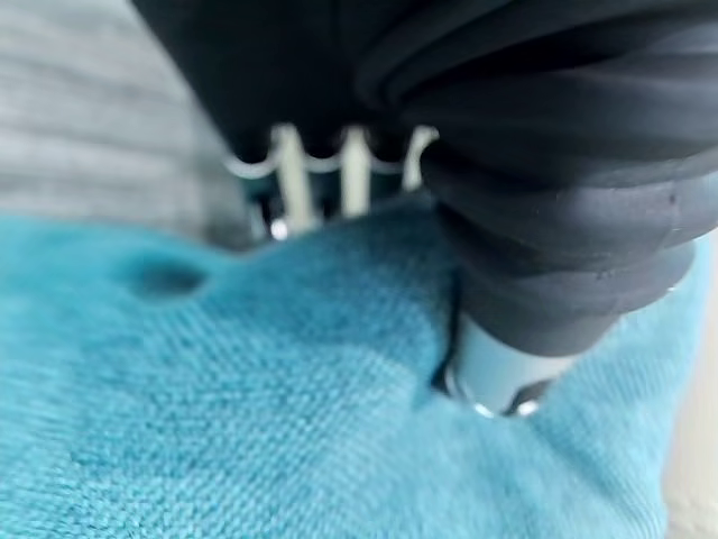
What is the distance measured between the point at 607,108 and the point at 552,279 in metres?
0.031

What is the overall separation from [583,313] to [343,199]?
0.310 feet

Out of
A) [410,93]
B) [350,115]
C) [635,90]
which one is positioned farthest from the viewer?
[350,115]

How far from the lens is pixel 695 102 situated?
0.153 feet

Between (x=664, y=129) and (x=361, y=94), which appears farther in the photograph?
(x=361, y=94)

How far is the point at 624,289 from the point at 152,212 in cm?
38.8

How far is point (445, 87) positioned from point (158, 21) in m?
0.068

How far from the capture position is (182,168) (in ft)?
1.232

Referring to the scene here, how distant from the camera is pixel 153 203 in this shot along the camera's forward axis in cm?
34.9

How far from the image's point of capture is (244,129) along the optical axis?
11.3 centimetres

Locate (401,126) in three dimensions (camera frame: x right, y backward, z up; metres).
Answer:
(0.011, -0.113, 0.052)

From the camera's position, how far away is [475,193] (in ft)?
0.217

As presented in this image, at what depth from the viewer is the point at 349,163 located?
121 millimetres

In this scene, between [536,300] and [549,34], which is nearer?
[549,34]

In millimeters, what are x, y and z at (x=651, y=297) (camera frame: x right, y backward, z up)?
(58, -72, -1)

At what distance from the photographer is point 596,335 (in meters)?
0.076

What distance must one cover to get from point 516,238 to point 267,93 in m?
0.080

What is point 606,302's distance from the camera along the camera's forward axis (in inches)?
2.80

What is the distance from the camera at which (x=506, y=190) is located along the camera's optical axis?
0.062 m

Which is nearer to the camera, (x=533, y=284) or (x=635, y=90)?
(x=635, y=90)

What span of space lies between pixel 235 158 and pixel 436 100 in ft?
0.255

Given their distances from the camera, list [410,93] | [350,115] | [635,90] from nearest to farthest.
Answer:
[635,90], [410,93], [350,115]

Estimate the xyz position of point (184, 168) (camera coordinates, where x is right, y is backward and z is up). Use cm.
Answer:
(-19.5, -37.7, 12.9)
